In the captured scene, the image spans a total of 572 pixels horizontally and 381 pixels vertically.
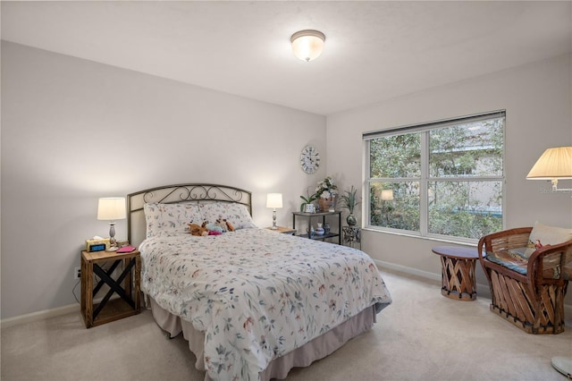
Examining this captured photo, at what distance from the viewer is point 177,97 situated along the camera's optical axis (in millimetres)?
3592

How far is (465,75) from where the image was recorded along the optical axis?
11.2 feet

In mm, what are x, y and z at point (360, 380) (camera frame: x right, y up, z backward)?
(496, -1262, -1874)

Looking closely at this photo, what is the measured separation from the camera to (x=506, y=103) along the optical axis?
326 cm

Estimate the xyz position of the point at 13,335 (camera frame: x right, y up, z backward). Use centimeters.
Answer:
(-232, -124, -240)

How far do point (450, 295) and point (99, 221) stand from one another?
13.2 ft

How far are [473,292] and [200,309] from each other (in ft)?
9.94

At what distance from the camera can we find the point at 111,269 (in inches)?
115

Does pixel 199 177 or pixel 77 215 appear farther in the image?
pixel 199 177

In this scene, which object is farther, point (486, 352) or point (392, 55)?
point (392, 55)

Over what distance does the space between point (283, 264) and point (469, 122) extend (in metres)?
3.14

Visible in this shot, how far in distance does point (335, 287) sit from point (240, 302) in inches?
33.3

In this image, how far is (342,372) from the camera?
1.96 m

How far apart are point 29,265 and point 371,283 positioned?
3210 mm

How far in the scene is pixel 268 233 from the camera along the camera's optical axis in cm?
337

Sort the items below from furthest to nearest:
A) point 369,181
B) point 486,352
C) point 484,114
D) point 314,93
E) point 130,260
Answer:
point 369,181
point 314,93
point 484,114
point 130,260
point 486,352

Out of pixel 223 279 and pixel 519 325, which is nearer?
pixel 223 279

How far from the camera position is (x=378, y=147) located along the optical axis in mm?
4754

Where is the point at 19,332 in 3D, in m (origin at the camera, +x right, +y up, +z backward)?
(-2.33, -1.24, -2.46)

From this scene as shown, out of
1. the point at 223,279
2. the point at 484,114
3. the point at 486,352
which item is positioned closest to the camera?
the point at 223,279

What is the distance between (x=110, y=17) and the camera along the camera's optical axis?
223cm

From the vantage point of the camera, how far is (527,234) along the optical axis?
2994mm

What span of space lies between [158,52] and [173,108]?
2.77ft
